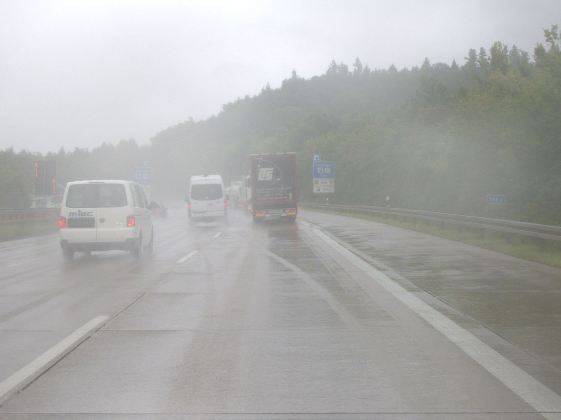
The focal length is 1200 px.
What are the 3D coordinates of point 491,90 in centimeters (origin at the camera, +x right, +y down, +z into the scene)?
(1224, -687, 6952)

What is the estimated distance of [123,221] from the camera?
1071 inches

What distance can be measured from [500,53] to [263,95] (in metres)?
13.7

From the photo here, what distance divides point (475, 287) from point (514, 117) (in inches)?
1003

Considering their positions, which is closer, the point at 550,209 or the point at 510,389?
the point at 510,389

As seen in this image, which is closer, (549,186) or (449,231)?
(449,231)

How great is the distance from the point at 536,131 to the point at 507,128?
8380mm

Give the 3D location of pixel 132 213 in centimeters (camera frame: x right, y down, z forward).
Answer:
(-337, 7, 2733)

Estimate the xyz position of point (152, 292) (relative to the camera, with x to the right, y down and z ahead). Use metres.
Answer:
(-2.89, 1.85, 27.21)

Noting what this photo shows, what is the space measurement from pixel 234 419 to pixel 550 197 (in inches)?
1467

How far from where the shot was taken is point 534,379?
32.9ft

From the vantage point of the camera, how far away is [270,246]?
6706 cm

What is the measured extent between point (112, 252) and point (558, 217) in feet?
67.6

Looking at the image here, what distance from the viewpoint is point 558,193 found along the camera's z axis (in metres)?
44.3

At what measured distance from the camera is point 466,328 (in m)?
13.8

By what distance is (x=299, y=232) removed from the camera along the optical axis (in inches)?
2644

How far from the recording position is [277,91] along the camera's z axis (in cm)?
6693

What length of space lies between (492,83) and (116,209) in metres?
45.5

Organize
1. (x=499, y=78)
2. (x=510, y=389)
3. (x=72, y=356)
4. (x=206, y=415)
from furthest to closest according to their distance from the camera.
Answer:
(x=499, y=78)
(x=72, y=356)
(x=510, y=389)
(x=206, y=415)

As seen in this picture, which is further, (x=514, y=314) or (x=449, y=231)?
(x=449, y=231)

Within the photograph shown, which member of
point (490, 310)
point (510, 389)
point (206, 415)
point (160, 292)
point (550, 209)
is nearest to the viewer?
point (206, 415)

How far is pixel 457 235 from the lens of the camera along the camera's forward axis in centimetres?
3912

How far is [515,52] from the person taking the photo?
68.1m
